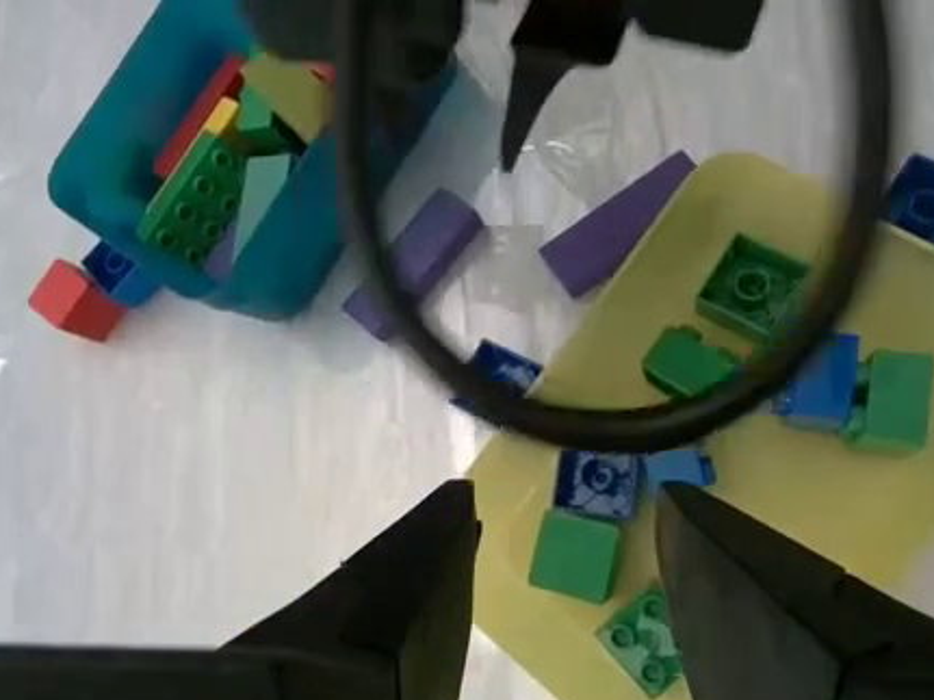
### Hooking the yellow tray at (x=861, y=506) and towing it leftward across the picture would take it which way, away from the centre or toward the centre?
Toward the centre

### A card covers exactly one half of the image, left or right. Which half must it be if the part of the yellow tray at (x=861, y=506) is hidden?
Right

